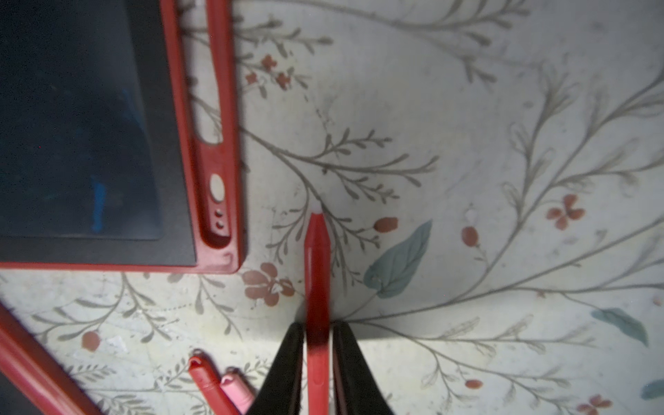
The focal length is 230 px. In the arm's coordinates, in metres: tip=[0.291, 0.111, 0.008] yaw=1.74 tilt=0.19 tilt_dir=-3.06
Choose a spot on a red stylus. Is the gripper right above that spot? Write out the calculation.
Red stylus: pixel (316, 239)
Where the gripper would land: (323, 335)
Offset right in the picture ≈ -0.003 m
Offset up in the picture ≈ 0.041 m
Picture right, in the arm's axes = (cos(yaw), sin(yaw)) = (cos(1.74), sin(1.74)) = (-0.168, 0.986)
Picture up, in the arm's axes = (-sin(yaw), cos(yaw)) = (-0.986, -0.168)
Move = offset right · picture right + offset up · picture up = -0.003 · (-0.168, 0.986) + 0.041 · (-0.986, -0.168) = (-0.040, -0.010) m
New position = tip + move = (0.291, 0.111) + (-0.040, -0.010) = (0.251, 0.101) m
Distance to move = √((-0.040)² + (-0.010)²) = 0.041 m
Lined up (within 0.02 m)? 0.041 ≥ 0.02, so no
